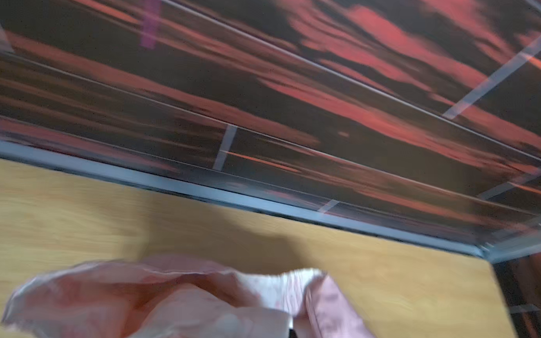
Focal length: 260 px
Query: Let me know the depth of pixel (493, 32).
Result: Around 0.235 m.
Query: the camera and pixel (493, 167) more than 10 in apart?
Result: Yes.
